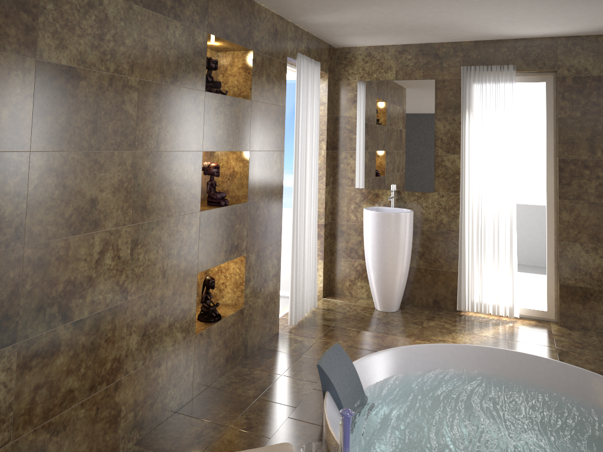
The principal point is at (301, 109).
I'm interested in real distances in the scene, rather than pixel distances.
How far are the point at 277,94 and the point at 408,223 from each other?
5.66 ft

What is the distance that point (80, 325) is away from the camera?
2.17m

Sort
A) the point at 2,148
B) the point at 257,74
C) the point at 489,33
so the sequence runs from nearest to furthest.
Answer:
1. the point at 2,148
2. the point at 257,74
3. the point at 489,33

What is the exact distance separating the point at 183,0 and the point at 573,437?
3.02 m

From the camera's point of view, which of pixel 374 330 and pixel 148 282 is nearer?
pixel 148 282

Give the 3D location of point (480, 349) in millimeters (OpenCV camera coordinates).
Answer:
(1160, 1555, 3291)

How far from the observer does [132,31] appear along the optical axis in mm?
2473

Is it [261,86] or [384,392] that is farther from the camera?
[261,86]

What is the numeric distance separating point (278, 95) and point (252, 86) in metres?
0.45

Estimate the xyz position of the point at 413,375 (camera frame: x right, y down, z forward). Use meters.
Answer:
(0.69, 1.64, 3.12)

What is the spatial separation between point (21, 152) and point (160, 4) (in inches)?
42.7

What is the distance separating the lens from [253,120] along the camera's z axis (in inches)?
143

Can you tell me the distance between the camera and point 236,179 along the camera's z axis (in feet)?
11.8

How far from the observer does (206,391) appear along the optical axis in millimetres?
3027

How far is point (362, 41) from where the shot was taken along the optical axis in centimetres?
494

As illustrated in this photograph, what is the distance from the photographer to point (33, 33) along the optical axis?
196cm

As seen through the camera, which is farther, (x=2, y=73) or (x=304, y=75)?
(x=304, y=75)

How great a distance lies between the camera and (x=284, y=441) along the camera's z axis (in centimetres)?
233

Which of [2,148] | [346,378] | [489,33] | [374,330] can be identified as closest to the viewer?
[2,148]

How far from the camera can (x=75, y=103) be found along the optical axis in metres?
2.15

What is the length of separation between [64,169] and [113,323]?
0.80 meters

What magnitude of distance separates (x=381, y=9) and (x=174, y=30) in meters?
1.65

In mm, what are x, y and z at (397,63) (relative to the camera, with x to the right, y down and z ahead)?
(946, -453, 5033)
